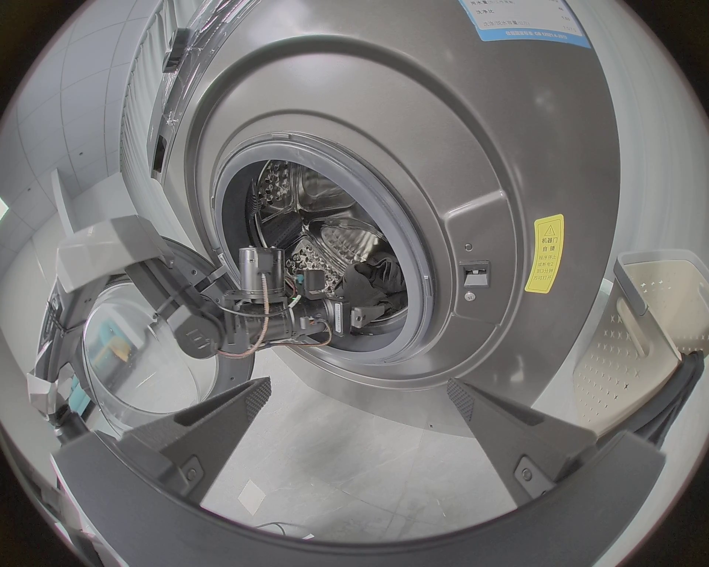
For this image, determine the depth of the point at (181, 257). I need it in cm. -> 26.0 cm
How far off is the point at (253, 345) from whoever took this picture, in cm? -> 20.1 cm
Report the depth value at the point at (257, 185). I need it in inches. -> 9.7 in
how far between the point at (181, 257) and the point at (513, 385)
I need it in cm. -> 52.1 cm
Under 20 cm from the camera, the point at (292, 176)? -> No
